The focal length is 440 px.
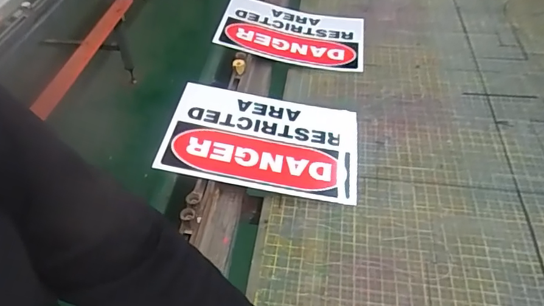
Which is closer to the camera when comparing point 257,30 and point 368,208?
point 368,208

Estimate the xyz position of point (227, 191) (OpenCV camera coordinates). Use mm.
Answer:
(-79, 69, 763)

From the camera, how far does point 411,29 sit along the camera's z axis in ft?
3.86

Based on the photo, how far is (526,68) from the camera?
1.06 metres

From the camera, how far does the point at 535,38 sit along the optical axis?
3.794 ft

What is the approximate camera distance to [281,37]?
44.14 inches

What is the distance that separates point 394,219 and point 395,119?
25.9cm

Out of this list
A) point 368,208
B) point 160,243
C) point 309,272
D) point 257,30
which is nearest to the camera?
point 160,243

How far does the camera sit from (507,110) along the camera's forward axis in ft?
3.10

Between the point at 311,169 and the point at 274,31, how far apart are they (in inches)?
18.90

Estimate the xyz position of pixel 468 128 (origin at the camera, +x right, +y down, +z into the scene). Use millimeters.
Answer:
(392, -46, 904)

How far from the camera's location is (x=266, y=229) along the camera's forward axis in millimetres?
714

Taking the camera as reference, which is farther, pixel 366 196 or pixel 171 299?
pixel 366 196

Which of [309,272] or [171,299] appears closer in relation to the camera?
[171,299]

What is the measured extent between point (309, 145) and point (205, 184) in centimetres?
22.5

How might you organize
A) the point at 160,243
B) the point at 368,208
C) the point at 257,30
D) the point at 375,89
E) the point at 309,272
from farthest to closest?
the point at 257,30 > the point at 375,89 > the point at 368,208 > the point at 309,272 > the point at 160,243

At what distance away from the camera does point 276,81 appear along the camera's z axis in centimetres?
108.1

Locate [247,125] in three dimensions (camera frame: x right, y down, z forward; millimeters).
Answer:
(-50, -54, 875)

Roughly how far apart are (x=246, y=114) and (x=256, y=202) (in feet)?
0.63

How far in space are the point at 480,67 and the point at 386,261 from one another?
2.048 feet

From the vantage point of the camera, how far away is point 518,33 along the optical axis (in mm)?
1177

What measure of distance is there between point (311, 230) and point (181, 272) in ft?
1.15

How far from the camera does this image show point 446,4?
130.2cm
